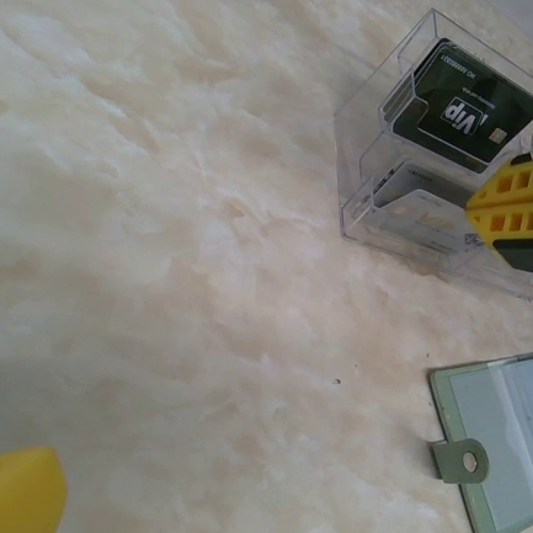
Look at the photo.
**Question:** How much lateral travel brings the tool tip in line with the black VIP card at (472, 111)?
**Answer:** 10.3 cm to the right

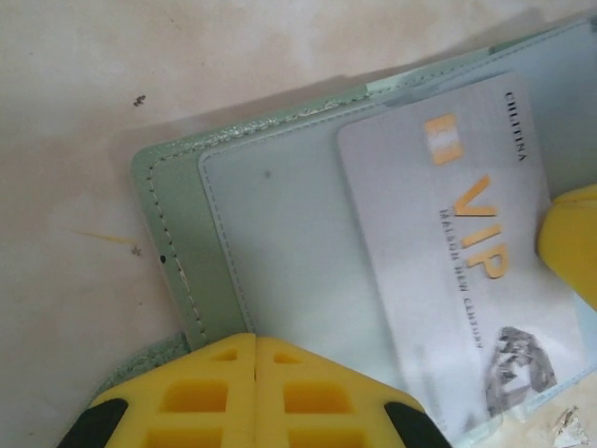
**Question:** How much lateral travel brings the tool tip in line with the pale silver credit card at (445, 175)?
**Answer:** 4.7 cm to the right

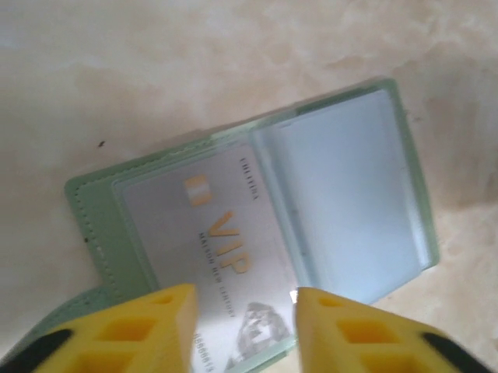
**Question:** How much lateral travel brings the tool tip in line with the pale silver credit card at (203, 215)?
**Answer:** 1.7 cm to the left

